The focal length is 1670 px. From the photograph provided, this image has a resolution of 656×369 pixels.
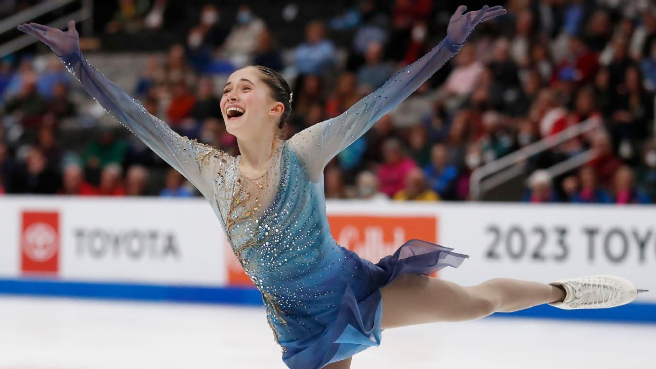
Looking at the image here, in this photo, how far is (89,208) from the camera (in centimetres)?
1461

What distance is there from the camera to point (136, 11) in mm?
23125

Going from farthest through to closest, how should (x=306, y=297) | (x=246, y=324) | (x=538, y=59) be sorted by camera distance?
(x=538, y=59) → (x=246, y=324) → (x=306, y=297)

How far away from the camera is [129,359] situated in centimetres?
902

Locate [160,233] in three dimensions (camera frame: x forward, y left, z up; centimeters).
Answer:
(1432, 144, -42)

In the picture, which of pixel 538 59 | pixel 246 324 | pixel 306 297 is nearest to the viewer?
pixel 306 297

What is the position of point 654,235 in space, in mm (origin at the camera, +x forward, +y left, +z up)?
(12055, -2349, -368)

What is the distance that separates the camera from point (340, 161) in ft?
54.0

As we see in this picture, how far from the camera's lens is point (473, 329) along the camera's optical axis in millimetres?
11406

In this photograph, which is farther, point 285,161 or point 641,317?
point 641,317

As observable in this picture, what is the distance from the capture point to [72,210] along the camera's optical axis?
14.7 metres

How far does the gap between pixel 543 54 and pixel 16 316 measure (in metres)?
6.57

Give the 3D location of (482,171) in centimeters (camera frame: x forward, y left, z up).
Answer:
(1494, -138, 11)

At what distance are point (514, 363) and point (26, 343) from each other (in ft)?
9.60

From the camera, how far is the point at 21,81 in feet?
69.4

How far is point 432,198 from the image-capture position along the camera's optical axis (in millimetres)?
14312

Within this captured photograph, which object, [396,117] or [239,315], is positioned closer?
[239,315]

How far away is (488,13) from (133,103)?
1297 mm

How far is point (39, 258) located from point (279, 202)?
9.40 m

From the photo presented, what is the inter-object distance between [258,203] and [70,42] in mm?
868

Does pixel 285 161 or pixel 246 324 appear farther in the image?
pixel 246 324

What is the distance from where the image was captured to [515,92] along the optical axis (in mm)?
16297

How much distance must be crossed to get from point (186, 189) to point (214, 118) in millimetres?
1796
